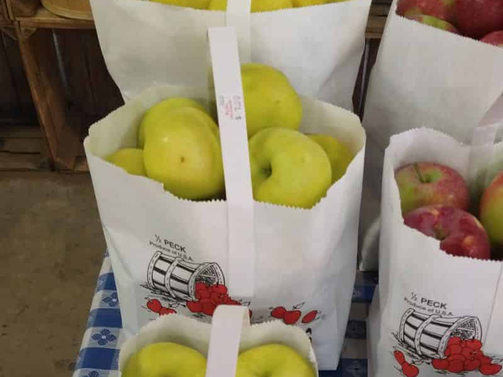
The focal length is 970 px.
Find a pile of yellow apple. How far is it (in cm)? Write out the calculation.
Position in the image: (269, 146)
Edges: (112, 155), (354, 152)
Apparent size = √((354 - 112)² + (155 - 152)²) = 242 px
True size ≈ 18.6 cm
Distance from the camera = focal length · true size / apparent size = 970 · 18.6 / 242 = 74.6 cm
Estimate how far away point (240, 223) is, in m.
0.705
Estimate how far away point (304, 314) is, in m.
0.777
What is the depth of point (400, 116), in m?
0.895
